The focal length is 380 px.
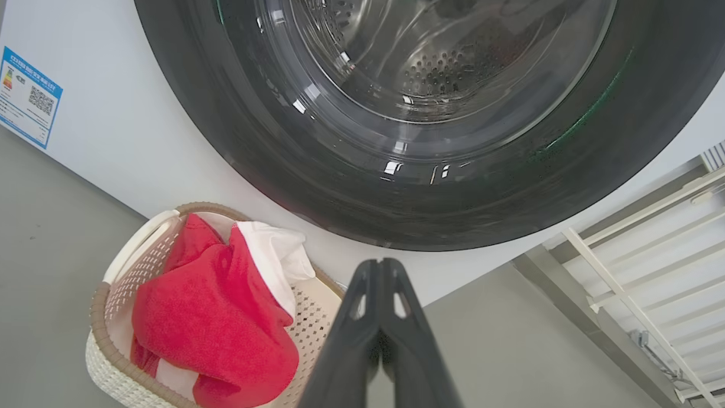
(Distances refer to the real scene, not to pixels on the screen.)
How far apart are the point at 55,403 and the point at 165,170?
275 mm

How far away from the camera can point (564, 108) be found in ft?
1.117

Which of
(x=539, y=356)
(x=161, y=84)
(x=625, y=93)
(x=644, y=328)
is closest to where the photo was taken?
(x=625, y=93)

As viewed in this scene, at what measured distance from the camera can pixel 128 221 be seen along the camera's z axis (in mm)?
537

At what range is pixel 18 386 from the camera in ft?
1.209

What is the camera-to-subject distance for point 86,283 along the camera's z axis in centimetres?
46.0

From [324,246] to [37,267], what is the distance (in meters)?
0.337

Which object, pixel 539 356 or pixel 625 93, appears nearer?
pixel 625 93

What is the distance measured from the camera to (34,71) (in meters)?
0.422

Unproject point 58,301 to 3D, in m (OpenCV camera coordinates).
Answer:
(-0.349, 0.113, 0.430)

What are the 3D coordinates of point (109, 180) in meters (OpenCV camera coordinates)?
(-0.337, -0.031, 0.504)

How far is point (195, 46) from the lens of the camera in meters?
0.344

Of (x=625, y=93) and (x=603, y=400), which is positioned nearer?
(x=625, y=93)

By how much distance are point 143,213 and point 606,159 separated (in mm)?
575

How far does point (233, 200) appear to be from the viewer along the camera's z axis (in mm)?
490

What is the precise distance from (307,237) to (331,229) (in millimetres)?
79

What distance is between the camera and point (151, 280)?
0.428 m

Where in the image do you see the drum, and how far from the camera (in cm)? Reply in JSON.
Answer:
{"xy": [440, 72], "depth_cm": 39.3}
